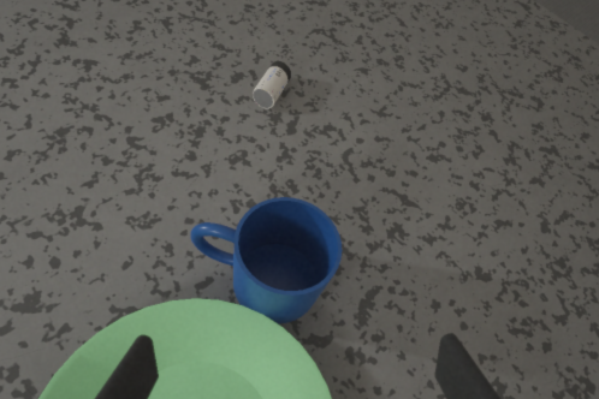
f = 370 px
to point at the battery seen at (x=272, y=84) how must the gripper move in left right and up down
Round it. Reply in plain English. Adjust 2 centimeters left and 9 centimeters up.
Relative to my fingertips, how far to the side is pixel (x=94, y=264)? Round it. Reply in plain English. Maybe 17 centimeters left.
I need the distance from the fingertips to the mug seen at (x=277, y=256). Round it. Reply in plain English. 24 centimeters away.
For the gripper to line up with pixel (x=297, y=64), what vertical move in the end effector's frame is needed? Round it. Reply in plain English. Should be 11 centimeters up.
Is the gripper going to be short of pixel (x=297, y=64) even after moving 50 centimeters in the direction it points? No
